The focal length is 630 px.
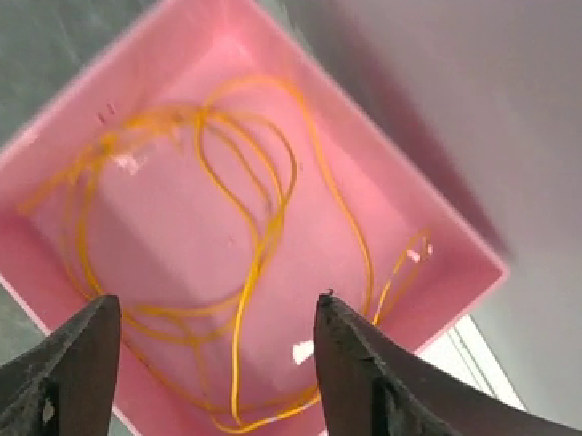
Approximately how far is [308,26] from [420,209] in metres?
0.113

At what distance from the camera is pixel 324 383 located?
0.136 m

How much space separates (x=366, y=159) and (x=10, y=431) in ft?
0.762

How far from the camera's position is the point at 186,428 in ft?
0.930

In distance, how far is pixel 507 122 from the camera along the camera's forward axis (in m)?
0.187

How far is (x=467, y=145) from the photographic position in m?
0.223

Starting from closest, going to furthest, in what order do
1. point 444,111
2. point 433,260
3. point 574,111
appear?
1. point 574,111
2. point 444,111
3. point 433,260

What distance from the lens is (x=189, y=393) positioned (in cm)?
30.6

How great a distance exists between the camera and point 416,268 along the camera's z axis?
30.9 cm

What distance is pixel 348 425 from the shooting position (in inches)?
4.39

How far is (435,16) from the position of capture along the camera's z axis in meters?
0.189

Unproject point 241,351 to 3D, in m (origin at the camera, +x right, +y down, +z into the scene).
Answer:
(-0.025, 0.066, 0.308)

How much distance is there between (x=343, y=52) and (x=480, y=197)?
9.6 centimetres

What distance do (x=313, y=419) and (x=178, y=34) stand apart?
0.565 ft

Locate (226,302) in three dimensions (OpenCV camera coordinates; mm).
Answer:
(-32, 42, 309)

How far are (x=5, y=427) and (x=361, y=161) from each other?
0.240 meters

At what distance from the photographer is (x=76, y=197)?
307 mm

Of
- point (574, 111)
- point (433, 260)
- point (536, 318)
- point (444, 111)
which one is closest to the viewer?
point (574, 111)

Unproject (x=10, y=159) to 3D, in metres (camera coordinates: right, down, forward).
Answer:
(-0.109, -0.023, 0.235)

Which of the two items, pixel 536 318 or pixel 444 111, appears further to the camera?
pixel 536 318

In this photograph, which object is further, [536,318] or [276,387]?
[276,387]
